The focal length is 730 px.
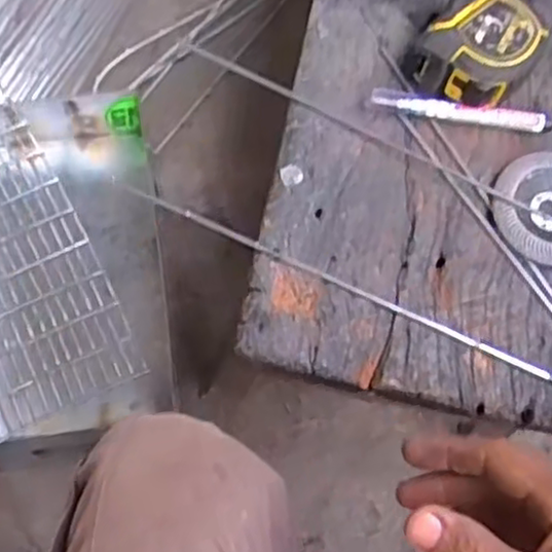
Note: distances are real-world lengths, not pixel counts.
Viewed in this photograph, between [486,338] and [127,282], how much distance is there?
1.477 feet

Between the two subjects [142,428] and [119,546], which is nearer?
[119,546]

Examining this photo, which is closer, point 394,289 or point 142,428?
point 142,428

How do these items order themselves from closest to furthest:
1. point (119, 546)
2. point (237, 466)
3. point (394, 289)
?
1. point (119, 546)
2. point (237, 466)
3. point (394, 289)

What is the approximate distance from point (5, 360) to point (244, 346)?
13.04 inches

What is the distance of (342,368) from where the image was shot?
476 mm

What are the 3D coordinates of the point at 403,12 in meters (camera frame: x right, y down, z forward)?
(0.094, -0.189, 0.574)

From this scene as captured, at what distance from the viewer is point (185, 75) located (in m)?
1.019

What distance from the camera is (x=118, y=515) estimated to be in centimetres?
36.0

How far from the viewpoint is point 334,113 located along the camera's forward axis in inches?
21.32

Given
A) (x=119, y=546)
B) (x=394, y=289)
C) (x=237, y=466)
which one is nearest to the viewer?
(x=119, y=546)

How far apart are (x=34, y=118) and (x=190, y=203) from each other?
0.209 meters

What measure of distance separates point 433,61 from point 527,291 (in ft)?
0.553

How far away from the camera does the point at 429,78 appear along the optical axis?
1.744 feet

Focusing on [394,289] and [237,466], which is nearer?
[237,466]

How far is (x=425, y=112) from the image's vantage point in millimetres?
534

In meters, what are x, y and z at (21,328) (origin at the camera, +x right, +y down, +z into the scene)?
(-0.251, 0.054, 0.711)

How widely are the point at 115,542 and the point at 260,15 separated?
801 mm

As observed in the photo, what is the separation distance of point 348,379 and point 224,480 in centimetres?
12.9

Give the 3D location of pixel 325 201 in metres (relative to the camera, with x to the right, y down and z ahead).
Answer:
(0.034, -0.048, 0.519)

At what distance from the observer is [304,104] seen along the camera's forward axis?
21.52 inches

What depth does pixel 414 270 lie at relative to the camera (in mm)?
504

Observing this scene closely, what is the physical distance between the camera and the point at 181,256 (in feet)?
2.977
